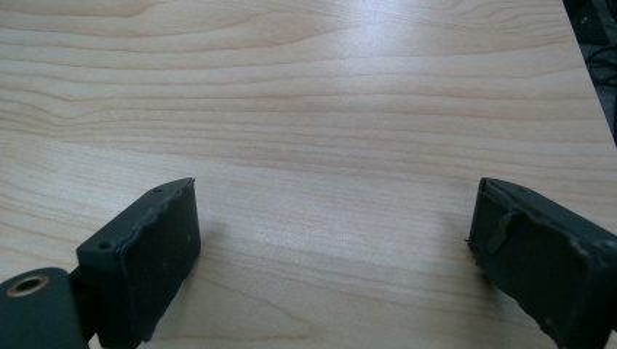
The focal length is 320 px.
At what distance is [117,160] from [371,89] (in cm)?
10.0

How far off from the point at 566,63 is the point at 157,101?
173 mm

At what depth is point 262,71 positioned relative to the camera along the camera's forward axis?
0.133m

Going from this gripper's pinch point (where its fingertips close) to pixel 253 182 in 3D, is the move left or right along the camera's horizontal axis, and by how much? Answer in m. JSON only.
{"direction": "left", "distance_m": 0.027}

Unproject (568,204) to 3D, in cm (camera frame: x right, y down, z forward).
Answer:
(8.7, 1.0, 10.5)

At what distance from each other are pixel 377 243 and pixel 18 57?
171 mm

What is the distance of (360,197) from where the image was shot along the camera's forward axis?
4.18 inches

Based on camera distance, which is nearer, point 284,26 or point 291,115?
point 291,115

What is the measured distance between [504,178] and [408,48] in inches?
2.71

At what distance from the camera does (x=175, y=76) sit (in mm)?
133

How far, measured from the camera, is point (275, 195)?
107mm

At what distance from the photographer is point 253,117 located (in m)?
0.122

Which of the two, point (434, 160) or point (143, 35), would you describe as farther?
point (143, 35)

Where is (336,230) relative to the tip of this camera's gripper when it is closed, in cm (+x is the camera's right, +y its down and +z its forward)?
(0.0, 1.1, -1.2)

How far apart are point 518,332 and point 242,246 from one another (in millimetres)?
82

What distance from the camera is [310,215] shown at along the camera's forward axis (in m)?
0.103

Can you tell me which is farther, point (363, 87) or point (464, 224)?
point (363, 87)

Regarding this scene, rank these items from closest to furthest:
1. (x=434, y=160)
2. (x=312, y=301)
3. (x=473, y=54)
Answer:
(x=312, y=301) < (x=434, y=160) < (x=473, y=54)

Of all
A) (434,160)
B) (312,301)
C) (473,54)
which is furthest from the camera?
(473,54)

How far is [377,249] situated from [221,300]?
49 mm

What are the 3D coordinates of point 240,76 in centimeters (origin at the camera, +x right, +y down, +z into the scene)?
(-2.8, -4.1, 13.2)

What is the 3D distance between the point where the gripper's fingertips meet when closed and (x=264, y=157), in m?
0.027

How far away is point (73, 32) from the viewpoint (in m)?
0.146

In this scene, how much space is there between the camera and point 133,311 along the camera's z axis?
0.198ft

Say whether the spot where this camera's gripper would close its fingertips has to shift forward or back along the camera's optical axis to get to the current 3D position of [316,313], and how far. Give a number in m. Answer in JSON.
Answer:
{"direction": "back", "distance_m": 0.023}

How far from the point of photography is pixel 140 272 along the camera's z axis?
62mm

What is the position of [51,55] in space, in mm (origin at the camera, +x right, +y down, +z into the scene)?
(-113, -52, 139)
